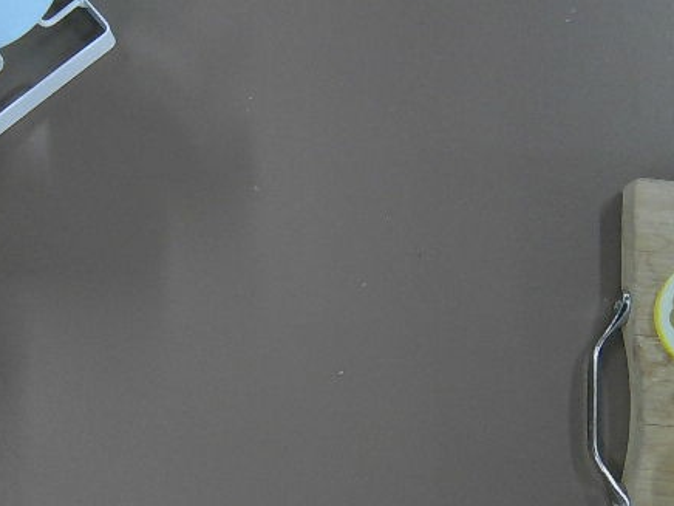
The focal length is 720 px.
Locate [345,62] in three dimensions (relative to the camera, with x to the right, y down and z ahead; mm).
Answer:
(5, -108, 418)

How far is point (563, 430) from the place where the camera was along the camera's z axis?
372 mm

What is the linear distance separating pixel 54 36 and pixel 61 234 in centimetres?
11.5

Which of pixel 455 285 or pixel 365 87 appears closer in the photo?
pixel 455 285

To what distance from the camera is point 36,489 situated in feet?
1.147

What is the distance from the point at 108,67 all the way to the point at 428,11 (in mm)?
186

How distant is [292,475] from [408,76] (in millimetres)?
229

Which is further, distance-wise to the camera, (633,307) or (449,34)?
(449,34)

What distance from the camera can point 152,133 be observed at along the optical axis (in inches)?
15.79

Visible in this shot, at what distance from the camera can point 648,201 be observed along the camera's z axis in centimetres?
39.2

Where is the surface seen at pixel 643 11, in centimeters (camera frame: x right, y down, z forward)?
(17.8, -14.0, 43.5)

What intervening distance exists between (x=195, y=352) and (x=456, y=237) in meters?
0.153

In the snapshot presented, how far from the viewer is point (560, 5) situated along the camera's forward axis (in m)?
0.434

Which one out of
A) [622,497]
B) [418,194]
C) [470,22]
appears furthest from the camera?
[470,22]

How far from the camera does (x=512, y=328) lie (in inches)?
15.11

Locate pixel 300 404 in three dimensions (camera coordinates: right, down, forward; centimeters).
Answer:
(-1.9, 7.8, 36.8)

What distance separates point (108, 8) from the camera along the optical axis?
41.9 cm

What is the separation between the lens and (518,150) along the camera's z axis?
1.344 ft

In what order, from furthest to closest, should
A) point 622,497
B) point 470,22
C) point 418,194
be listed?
point 470,22 → point 418,194 → point 622,497

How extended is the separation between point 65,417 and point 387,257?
0.616ft

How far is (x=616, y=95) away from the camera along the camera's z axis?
1.382 feet

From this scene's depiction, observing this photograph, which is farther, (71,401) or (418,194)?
(418,194)

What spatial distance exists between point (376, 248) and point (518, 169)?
92 mm
